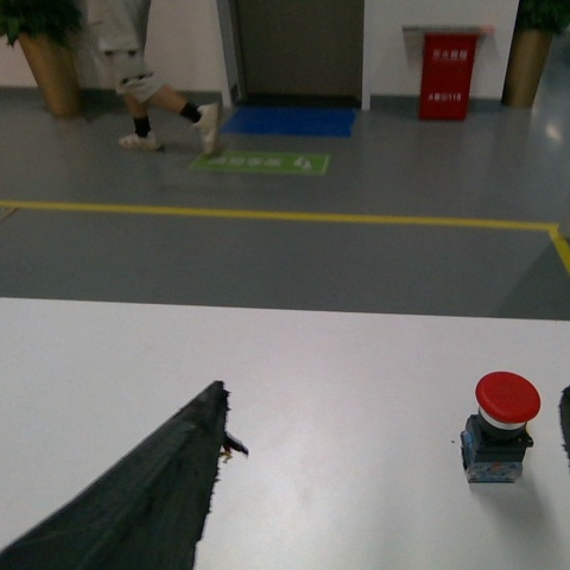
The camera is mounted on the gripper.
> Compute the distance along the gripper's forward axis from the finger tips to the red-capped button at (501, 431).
12.5 centimeters
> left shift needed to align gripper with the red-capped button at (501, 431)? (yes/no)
no
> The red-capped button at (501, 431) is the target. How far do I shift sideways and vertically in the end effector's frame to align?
right 8.3 centimeters, down 14.3 centimeters
